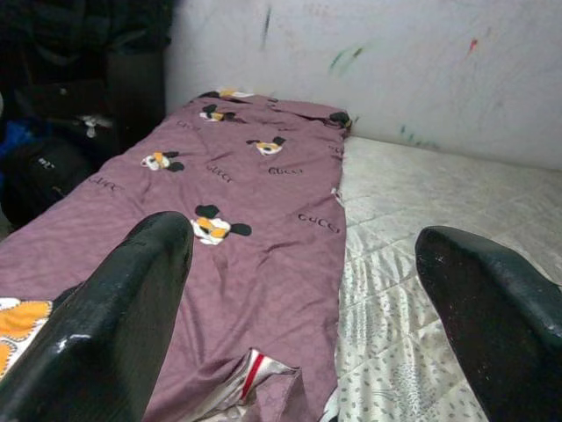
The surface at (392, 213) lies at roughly 92.2 cm from the camera.
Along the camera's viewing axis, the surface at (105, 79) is 108.9 cm out.
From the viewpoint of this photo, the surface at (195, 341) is 49.2 cm away.
